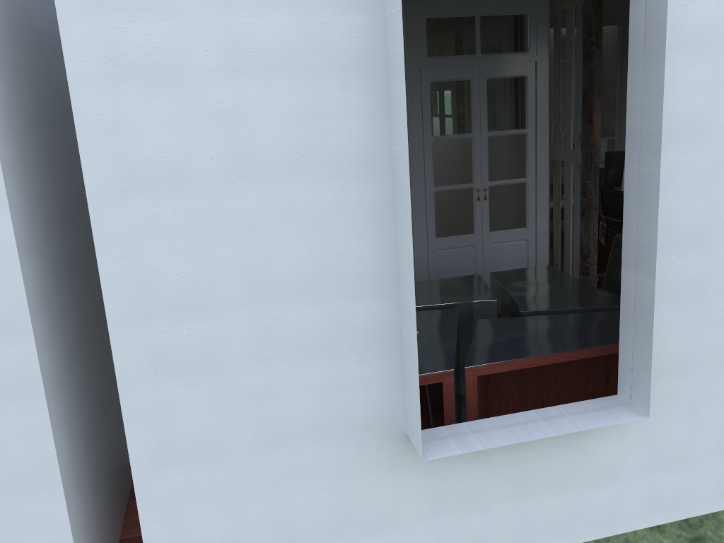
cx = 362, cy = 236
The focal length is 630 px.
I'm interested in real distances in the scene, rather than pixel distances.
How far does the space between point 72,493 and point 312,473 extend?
0.90 metres

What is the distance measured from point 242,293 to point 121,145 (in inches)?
25.3

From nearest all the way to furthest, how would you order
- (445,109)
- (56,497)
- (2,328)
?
(2,328), (56,497), (445,109)

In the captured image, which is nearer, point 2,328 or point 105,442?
point 2,328

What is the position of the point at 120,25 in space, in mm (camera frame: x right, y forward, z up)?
(-759, 1968, 662)

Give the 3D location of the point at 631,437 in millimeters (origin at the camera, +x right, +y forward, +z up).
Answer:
(1186, 2753, -883)

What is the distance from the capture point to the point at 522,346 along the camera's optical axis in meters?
3.31

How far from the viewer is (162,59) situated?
79.3 inches

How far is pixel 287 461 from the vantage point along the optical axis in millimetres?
2406

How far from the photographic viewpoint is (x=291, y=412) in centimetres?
237

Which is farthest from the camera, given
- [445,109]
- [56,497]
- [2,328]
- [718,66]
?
[445,109]

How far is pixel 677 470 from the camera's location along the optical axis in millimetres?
2852

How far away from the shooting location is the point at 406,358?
2370 mm

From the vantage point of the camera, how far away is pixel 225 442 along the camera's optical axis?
234 cm

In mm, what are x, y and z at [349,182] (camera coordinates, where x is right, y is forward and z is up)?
(-44, 2235, 194)

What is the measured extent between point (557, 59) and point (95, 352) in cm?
464

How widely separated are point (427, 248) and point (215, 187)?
138 inches

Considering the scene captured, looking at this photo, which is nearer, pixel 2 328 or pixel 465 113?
pixel 2 328

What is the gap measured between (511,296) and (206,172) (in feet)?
8.37

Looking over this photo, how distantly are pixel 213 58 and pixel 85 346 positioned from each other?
150 cm

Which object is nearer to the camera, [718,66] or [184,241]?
[184,241]

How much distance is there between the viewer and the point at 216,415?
7.56 ft

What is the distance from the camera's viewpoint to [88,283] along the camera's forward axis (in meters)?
2.97
